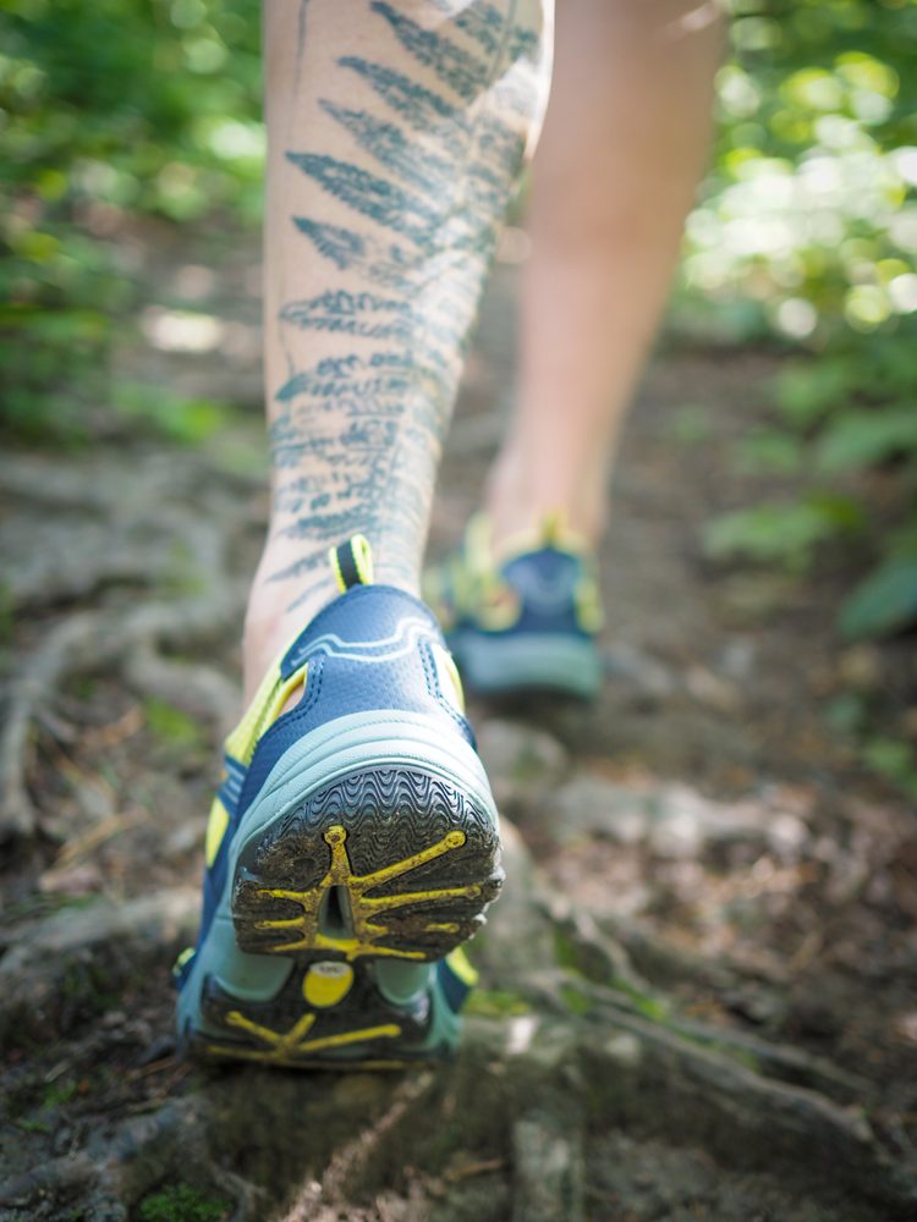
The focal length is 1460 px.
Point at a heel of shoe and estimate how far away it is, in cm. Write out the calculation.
Pixel: (528, 662)
Edges: (455, 656), (602, 670)
Apparent span = √((602 − 455)² + (670 − 656)²) = 148 px
Physical span ≈ 7.3 cm
Depth = focal length × physical span / apparent span = 1460 × 7.3 / 148 = 72.0 cm
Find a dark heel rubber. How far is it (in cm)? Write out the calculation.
Pixel: (369, 871)
Edges: (232, 906), (497, 840)
Apparent span = √((497 − 232)² + (906 − 840)²) = 273 px
Physical span ≈ 7.1 cm
Depth = focal length × physical span / apparent span = 1460 × 7.1 / 273 = 38.0 cm
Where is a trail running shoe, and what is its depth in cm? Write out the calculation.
Pixel: (345, 847)
Edges: (308, 1063), (363, 539)
Apparent span = √((363 − 308)² + (1063 − 539)²) = 527 px
Physical span ≈ 14.5 cm
Depth = focal length × physical span / apparent span = 1460 × 14.5 / 527 = 40.2 cm
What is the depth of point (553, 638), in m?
0.728
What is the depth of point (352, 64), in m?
0.454
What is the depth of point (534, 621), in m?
0.728
